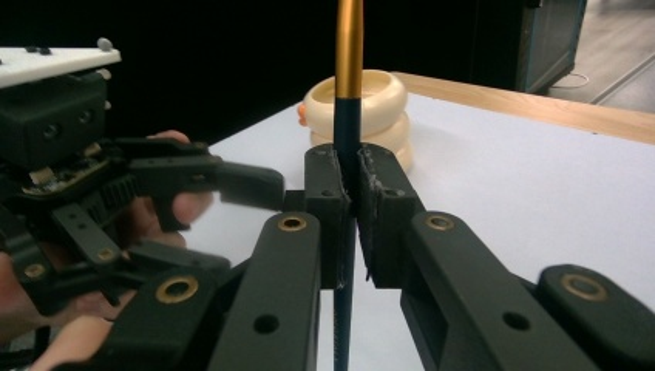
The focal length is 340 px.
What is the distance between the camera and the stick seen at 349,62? 8.3 cm
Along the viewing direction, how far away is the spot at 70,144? 17.3 cm
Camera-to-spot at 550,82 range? 166.6 cm
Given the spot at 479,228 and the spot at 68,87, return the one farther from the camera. The spot at 479,228
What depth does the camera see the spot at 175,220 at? 19.5 cm
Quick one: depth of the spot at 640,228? 24.3 cm
